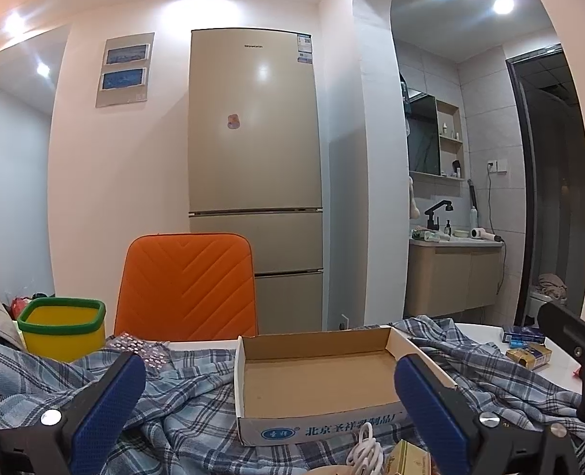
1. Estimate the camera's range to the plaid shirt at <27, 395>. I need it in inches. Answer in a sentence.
The camera is separated from the plaid shirt at <27, 395> by 4.4 inches.
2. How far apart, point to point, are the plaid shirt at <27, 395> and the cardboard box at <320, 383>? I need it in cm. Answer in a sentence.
The segment joining the plaid shirt at <27, 395> and the cardboard box at <320, 383> has a length of 32.8 centimeters.
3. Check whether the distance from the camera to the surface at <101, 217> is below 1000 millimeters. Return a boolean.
false
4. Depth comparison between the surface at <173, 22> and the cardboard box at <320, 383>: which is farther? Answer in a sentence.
From the camera's viewpoint, the farther of the surface at <173, 22> and the cardboard box at <320, 383> is the surface at <173, 22>.
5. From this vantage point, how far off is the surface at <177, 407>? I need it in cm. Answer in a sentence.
The camera sees the surface at <177, 407> at a depth of 27.9 centimeters.
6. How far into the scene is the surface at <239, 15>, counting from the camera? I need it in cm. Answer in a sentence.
The surface at <239, 15> has a depth from the camera of 149.6 centimeters.
